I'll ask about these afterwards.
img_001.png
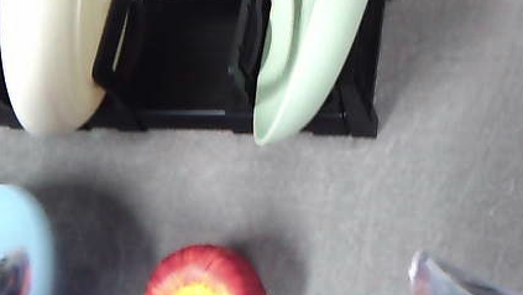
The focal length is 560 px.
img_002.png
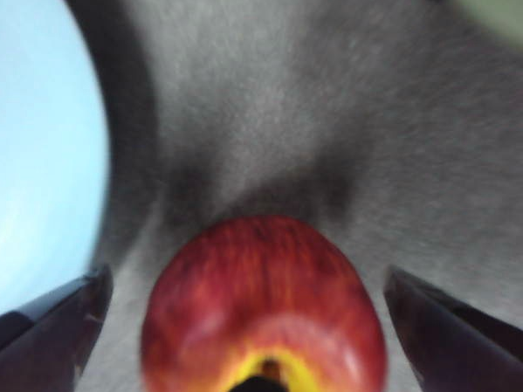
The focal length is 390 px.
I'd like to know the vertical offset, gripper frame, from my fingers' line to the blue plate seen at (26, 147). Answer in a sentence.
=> You need 3.7 cm up.
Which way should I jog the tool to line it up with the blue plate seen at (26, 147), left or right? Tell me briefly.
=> The blue plate seen at (26, 147)? left.
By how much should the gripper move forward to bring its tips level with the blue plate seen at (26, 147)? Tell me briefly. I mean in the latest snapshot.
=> Around 2.9 cm forward.
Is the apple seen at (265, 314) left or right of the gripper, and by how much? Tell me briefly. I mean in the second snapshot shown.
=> Just about 0.4 cm to the right.
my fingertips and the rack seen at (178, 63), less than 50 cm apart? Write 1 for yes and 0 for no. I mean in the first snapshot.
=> 1
